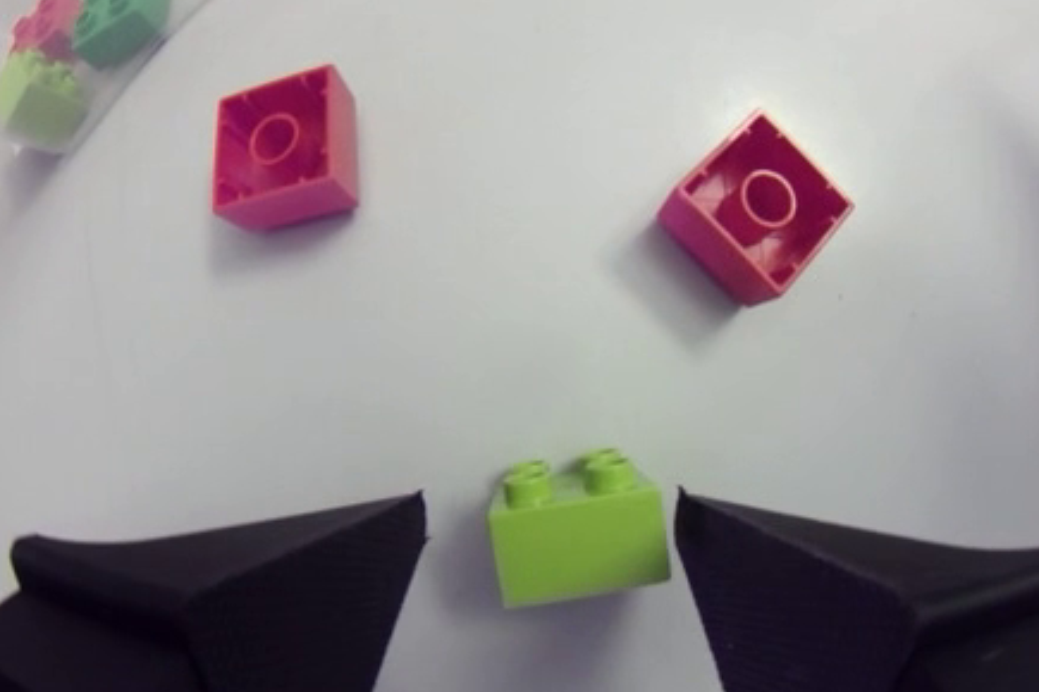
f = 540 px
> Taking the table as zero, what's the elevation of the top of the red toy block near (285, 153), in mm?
approx. 22 mm
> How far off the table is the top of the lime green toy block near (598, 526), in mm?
approx. 38 mm
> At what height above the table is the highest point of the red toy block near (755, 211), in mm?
approx. 23 mm
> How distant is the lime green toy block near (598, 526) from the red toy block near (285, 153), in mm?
approx. 102 mm
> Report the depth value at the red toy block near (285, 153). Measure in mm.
approx. 105 mm
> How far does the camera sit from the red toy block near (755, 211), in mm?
approx. 115 mm
